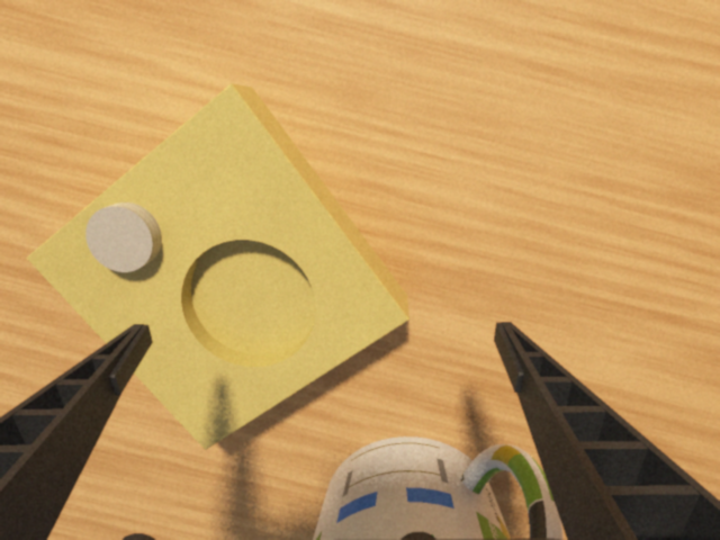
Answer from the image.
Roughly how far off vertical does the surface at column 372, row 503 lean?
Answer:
4°.
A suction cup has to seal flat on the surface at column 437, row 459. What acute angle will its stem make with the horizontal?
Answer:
5°.
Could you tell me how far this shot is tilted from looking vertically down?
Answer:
18°.
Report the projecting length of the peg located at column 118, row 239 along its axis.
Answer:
8 mm.
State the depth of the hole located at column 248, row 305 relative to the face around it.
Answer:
10 mm.
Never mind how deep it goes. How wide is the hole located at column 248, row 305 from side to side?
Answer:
52 mm.
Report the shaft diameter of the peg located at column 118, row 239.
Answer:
24 mm.
